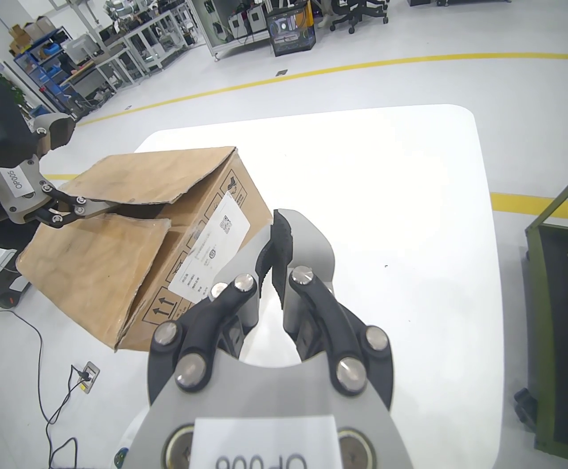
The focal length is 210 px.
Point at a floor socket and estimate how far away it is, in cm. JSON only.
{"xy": [88, 368], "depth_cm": 103.0}
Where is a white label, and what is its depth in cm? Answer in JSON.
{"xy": [207, 249], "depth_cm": 25.1}
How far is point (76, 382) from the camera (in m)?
1.015
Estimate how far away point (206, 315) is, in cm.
7.3
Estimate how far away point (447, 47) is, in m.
1.600
